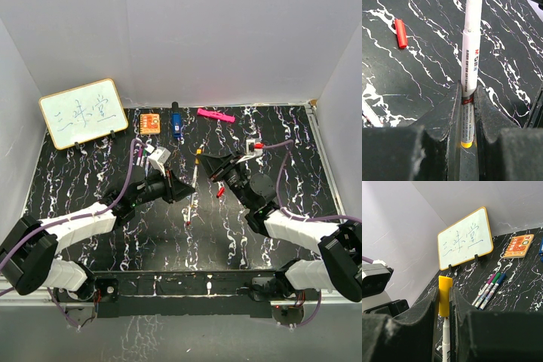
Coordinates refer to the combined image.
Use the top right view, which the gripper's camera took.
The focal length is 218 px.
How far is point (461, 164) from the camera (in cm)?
30.9
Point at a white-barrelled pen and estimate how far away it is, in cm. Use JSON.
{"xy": [469, 45], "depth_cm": 12.2}
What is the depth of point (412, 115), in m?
0.291
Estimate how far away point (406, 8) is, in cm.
34.8
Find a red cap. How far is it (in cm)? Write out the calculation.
Position in the image: (401, 32)
Endpoints: (398, 19), (404, 48)
Size in pixels = sqrt((404 - 398)^2 + (48 - 19)^2) = 30 px
Physical size: about 4.3 cm
Distance = focal length * physical size / size in pixels = 218 * 4.3 / 30 = 31.2 cm
